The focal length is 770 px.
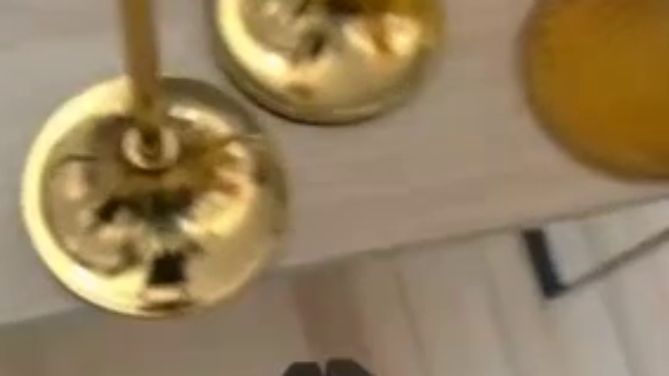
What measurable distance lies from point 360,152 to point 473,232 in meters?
0.038

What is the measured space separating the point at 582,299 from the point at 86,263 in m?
0.261

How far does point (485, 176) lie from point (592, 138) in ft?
0.101

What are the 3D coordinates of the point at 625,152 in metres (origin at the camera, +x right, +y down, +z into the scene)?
(0.078, -0.009, 0.220)

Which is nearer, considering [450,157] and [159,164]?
[159,164]

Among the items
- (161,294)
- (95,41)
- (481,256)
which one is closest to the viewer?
(161,294)

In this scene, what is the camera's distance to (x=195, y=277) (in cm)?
18.8

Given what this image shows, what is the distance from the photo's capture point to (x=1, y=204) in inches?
7.51

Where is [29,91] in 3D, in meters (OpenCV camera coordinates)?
(-0.083, -0.026, 0.203)

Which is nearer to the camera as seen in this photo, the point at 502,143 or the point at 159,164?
the point at 159,164

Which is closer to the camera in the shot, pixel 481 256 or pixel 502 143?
pixel 502 143

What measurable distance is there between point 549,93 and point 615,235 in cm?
18.8

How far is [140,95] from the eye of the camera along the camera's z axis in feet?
0.549

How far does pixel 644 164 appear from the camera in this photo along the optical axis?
223 mm

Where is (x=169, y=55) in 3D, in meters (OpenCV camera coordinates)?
(-0.046, -0.037, 0.214)

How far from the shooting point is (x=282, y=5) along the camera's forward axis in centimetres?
21.6

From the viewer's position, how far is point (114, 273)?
18.4 cm

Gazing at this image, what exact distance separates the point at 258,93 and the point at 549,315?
0.215 meters

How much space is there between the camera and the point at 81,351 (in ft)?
1.043

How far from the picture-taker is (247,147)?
7.85 inches

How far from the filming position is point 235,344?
0.333 m

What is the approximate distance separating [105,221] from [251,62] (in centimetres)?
6.0

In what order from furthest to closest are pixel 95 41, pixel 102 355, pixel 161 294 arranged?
pixel 102 355, pixel 95 41, pixel 161 294
